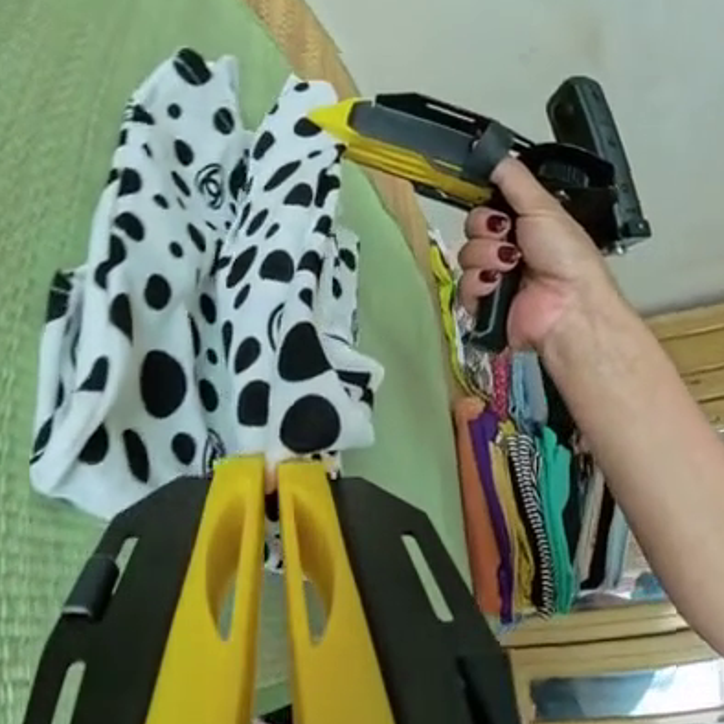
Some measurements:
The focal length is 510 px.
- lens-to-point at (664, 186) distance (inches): 55.6
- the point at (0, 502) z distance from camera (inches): 7.0
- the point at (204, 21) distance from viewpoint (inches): 20.7
